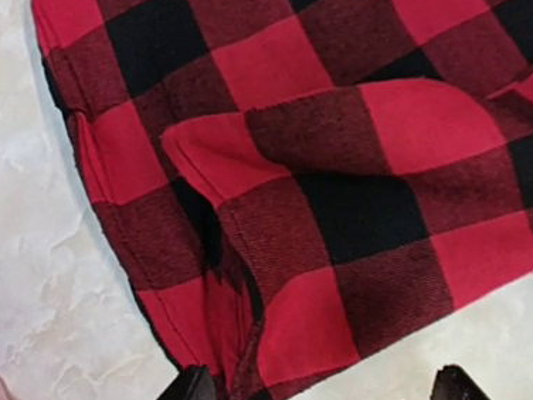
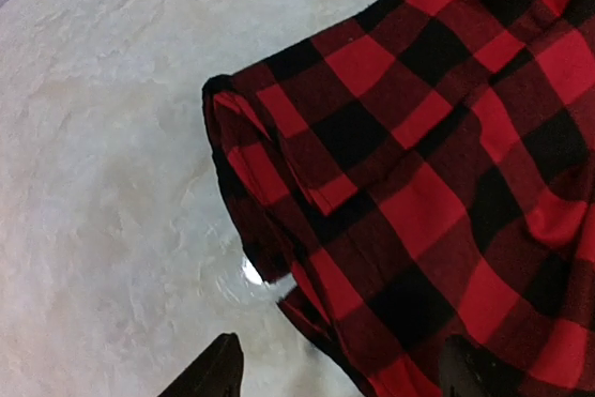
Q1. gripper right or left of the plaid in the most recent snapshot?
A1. left

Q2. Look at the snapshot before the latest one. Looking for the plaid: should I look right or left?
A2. right

